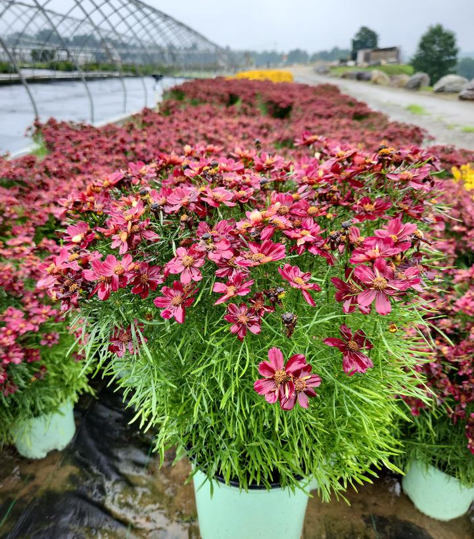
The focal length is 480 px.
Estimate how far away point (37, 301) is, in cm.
144.5
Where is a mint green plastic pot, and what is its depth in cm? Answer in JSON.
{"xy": [45, 432], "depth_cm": 146.7}
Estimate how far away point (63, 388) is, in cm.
147.3
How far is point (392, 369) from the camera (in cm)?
135.1
